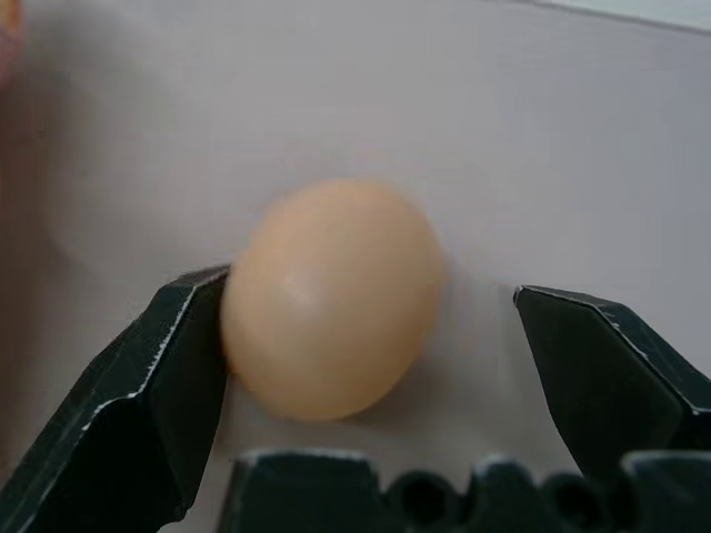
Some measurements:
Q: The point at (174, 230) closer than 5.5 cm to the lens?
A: No.
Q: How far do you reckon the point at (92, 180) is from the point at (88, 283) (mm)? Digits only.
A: 27
